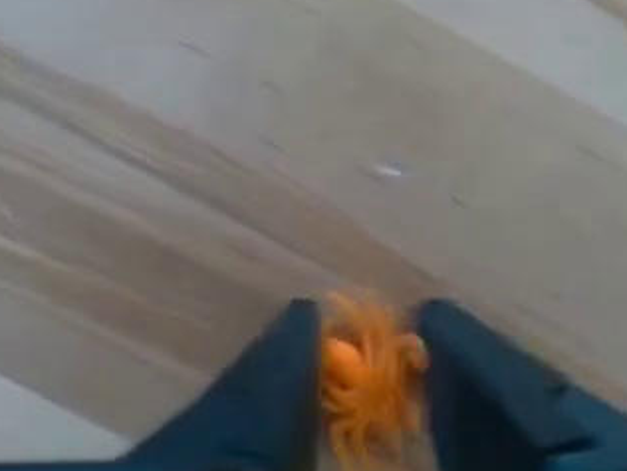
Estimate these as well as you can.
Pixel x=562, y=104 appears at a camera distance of 10 centimetres.
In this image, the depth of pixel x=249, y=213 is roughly 10 centimetres.
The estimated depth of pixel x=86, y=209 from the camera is 10 centimetres.
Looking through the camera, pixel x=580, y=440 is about 6 centimetres away.
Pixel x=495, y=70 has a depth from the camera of 10 centimetres.
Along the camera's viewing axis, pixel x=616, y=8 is 10 centimetres out.
